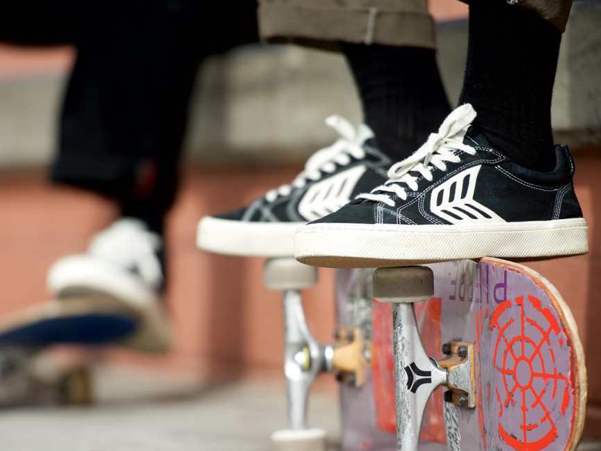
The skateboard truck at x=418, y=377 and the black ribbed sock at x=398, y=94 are 0.37 meters apart.
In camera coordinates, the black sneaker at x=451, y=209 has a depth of 1.22 meters.
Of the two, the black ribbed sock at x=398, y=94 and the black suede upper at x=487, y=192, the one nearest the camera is the black suede upper.
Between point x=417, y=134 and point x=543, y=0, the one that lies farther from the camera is point x=417, y=134.
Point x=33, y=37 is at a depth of 2.08 meters.
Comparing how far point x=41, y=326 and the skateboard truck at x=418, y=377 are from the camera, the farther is point x=41, y=326.
